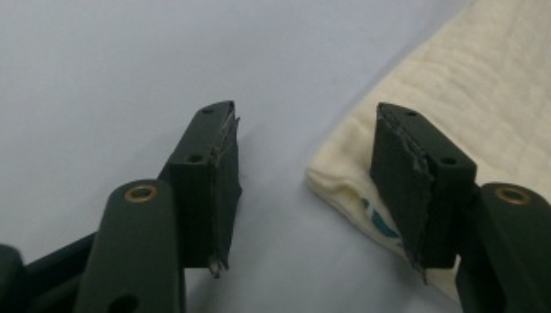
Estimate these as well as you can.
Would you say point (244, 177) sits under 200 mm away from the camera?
Yep

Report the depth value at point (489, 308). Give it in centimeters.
The camera is separated from point (489, 308) by 6.5 cm.

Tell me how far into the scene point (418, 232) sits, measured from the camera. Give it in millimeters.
The z-distance from the camera to point (418, 232) is 76 mm.

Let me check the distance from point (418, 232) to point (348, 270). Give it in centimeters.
Measured in 3D, the distance from point (418, 232) to point (348, 270) is 3.0 cm.

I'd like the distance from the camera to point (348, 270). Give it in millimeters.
Along the camera's viewing axis, point (348, 270) is 100 mm out.

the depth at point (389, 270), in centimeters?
Relative to the camera, point (389, 270) sits at a depth of 10.1 cm.

